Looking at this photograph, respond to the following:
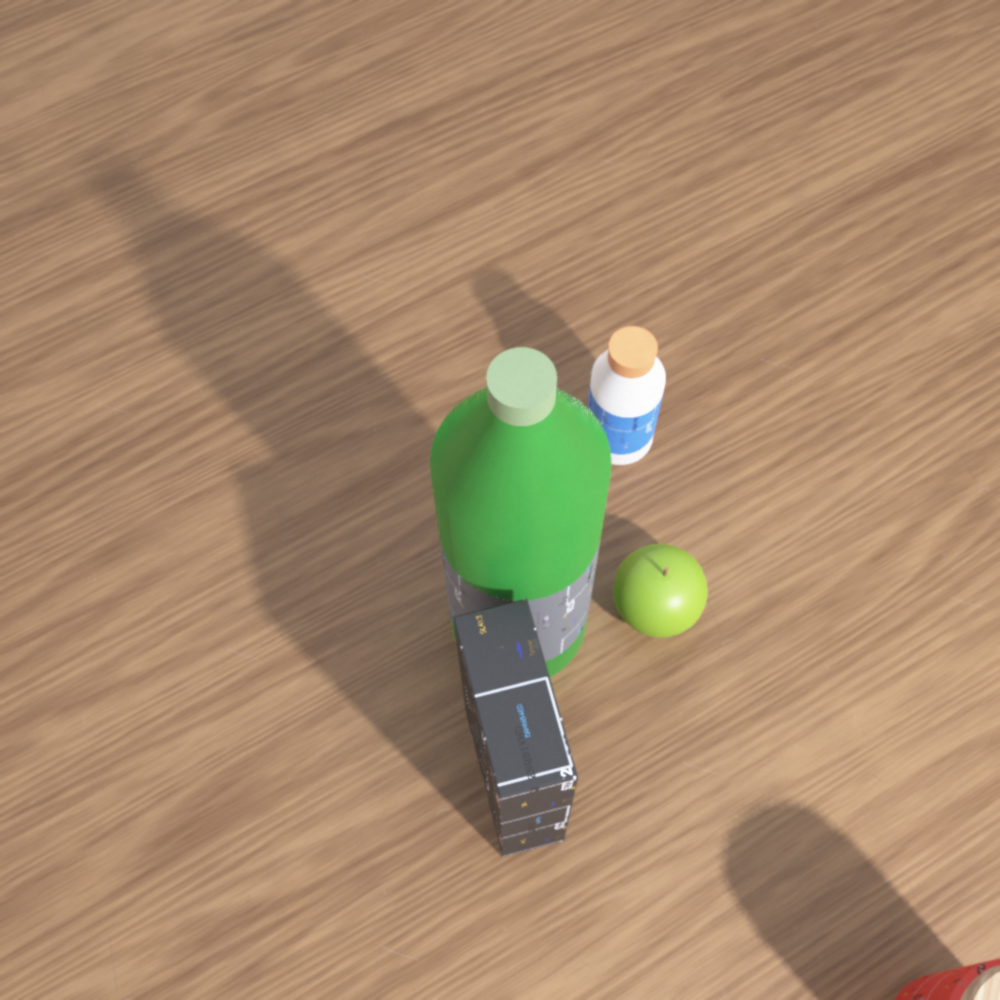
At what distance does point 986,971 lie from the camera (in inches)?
23.62

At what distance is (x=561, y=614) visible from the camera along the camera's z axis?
0.688 meters

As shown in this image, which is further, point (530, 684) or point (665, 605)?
point (665, 605)

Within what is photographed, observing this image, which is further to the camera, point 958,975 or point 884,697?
point 884,697

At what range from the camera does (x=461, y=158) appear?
969 mm

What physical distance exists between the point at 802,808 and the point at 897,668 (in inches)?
4.44

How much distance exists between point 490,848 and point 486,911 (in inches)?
1.44

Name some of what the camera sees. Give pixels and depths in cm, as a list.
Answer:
- bottle (522, 500): 56.4 cm

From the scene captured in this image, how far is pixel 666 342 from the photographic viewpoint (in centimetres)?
89.7

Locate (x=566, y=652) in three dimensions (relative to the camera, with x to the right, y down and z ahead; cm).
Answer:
(4.1, 9.5, 76.6)

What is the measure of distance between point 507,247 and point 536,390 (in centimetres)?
43.4

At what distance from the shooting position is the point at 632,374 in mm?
762

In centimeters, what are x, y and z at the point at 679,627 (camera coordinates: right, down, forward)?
(11.2, 7.9, 77.0)

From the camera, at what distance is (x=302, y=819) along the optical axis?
75.6 centimetres

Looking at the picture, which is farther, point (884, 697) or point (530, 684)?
point (884, 697)

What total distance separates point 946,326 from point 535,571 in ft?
1.479

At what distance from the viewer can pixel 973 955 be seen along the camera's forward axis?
72.0 cm

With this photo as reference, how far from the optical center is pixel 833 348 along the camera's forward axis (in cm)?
89.3
